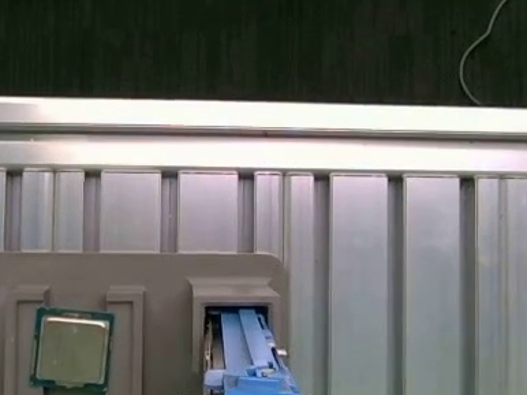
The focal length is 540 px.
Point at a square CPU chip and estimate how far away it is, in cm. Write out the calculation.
Pixel: (71, 338)
Opposite edges: (68, 386), (75, 310)
Apparent size = √((75 - 68)² + (386 - 310)²) = 76 px
Physical size ≈ 3.6 cm
Distance from the camera = focal length · physical size / apparent size = 540 · 3.6 / 76 = 25.6 cm
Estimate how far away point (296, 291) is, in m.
0.281
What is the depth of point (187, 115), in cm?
28.0
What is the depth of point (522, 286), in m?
0.289
